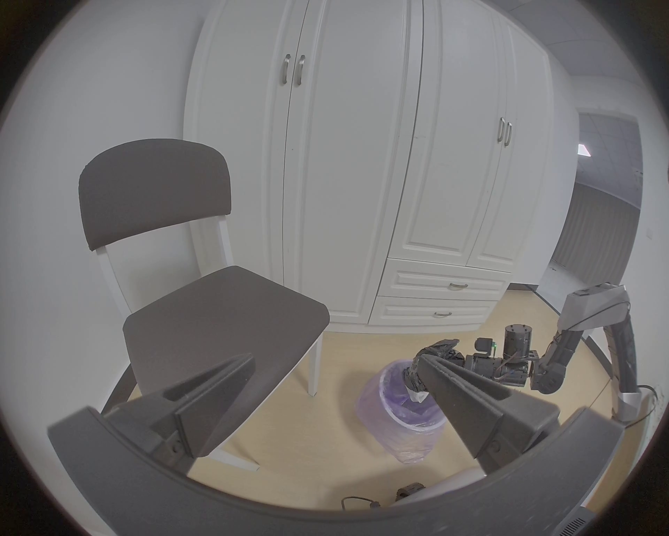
* **greater camera distance (pixel (408,281), pixel (240,215)):** pixel (408,281)
* **depth excess of pixel (492,329) over pixel (320,110):** 0.526 m
* **depth of pixel (179,202):** 0.334 m
* **sensor-to-pixel (392,228) distance:** 0.632 m
* **distance from camera to pixel (172,245):** 0.699 m
